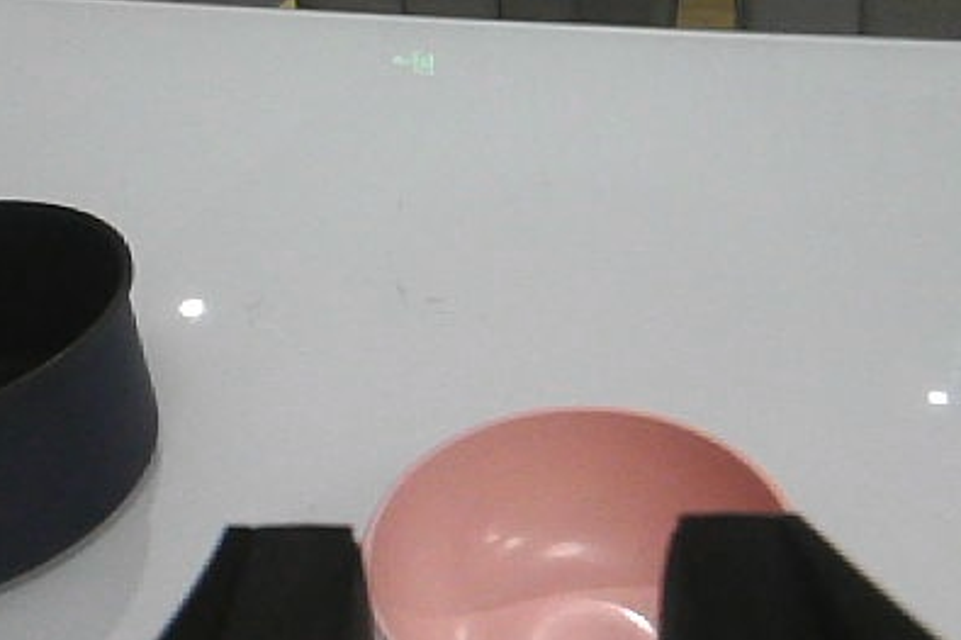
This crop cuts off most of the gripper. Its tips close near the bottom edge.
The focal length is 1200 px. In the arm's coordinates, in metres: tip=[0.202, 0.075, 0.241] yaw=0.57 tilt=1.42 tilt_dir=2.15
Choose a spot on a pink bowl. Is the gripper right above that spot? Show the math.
Pink bowl: at (519, 546)
Where the gripper would land: below the image
Gap right in the image ≈ -0.016 m
Gap up in the image ≈ 0.233 m
Image right, in the arm's axes = (cos(yaw), sin(yaw)) = (cos(0.57), sin(0.57)) = (0.842, 0.540)
Image up, in the arm's axes = (-sin(yaw), cos(yaw)) = (-0.540, 0.842)
Move = gap right * image right + gap up * image up = -0.016 * (0.842, 0.540) + 0.233 * (-0.540, 0.842) = (-0.139, 0.188) m
Goal = tip + move = (0.202, 0.075) + (-0.139, 0.188) = (0.063, 0.263) m
Length of the move = sqrt((-0.139)^2 + 0.188^2) = 0.234 m
Lined up (within 0.02 m)? 0.234 >= 0.02, so no
